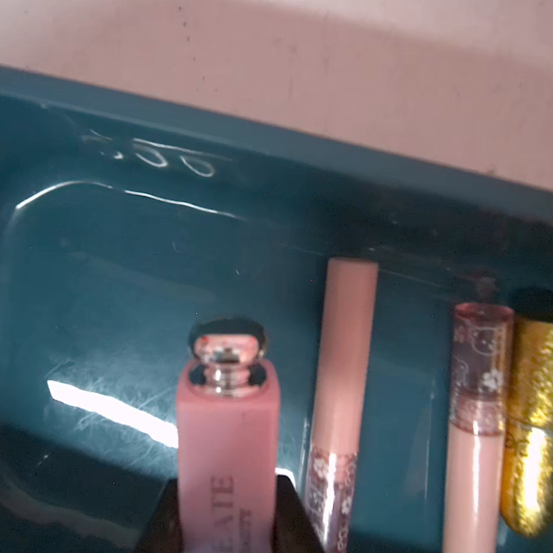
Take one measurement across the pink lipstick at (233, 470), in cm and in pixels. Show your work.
Real size ≈ 1.8 cm
Edge pixels: (177, 470), (275, 470)
Apparent size = 275 − 177 = 98 px
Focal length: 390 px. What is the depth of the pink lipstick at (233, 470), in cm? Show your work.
Depth = focal length × real size / apparent size = 390 × 1.8 / 98 = 7.2 cm
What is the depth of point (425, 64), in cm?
13.8
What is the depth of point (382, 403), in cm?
15.5
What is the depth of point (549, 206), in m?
0.08
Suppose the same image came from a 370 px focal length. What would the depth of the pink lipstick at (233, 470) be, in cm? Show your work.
Depth = focal length × real size / apparent size = 370 × 1.8 / 98 = 6.8 cm
